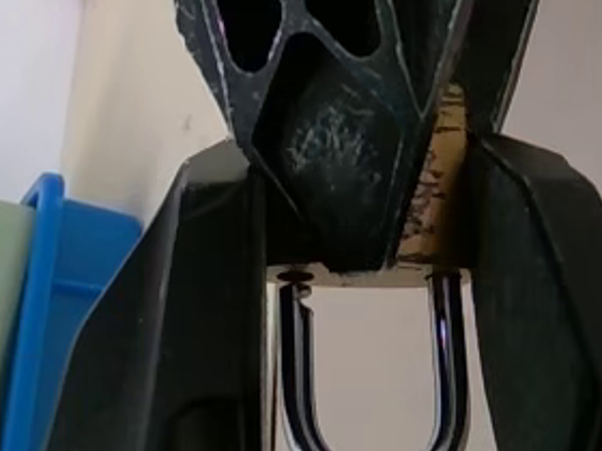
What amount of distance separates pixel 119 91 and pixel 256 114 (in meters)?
0.52

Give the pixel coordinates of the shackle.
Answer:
(360, 396)

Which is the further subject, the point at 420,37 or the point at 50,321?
the point at 50,321

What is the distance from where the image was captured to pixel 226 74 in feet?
0.28

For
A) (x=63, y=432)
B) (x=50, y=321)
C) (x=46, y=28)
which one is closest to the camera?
(x=63, y=432)

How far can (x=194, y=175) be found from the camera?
77 mm

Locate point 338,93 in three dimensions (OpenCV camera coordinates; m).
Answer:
(0.003, -0.012, 0.077)

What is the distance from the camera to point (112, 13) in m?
0.64

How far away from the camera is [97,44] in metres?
0.66

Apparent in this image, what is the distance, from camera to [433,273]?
0.09m

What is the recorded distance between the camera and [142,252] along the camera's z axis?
72 millimetres

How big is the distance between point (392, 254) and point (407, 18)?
0.02 m

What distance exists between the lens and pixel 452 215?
0.09m

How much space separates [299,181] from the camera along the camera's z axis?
81mm

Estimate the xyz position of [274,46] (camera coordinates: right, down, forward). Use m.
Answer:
(-0.003, -0.018, 0.082)

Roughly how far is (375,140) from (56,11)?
70.5 cm
